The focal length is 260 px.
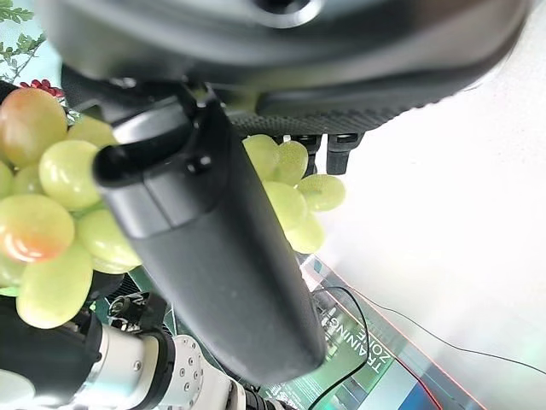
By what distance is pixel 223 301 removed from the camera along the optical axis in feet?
0.20

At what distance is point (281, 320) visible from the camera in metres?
0.07

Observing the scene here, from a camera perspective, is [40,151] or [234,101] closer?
[234,101]

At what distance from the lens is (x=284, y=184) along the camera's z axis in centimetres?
11.4

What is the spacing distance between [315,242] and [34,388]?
14.6 cm

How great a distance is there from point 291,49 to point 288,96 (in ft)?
0.04

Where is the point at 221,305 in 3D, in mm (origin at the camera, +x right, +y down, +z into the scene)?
(-12, 23, 63)

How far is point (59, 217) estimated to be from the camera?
0.09 meters

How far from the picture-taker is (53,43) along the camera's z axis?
4.2 cm

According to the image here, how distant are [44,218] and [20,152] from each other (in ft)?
0.10

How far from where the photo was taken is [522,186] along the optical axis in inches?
31.25

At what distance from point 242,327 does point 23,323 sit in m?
0.11

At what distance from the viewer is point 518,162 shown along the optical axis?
2.483 feet

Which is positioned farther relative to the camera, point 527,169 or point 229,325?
point 527,169

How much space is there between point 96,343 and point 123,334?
33 millimetres

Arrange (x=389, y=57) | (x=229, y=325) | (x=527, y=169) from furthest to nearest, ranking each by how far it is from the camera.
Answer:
1. (x=527, y=169)
2. (x=229, y=325)
3. (x=389, y=57)

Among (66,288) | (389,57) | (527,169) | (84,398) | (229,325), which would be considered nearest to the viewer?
(389,57)

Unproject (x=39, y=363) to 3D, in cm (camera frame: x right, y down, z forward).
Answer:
(-10.4, 6.9, 11.5)

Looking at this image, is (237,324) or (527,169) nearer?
(237,324)

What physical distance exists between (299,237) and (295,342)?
5.9 centimetres

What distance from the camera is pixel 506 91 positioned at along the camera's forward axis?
658 millimetres

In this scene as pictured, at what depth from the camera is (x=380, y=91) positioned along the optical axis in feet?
0.17

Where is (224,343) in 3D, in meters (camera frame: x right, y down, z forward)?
(-0.012, 0.035, 0.068)
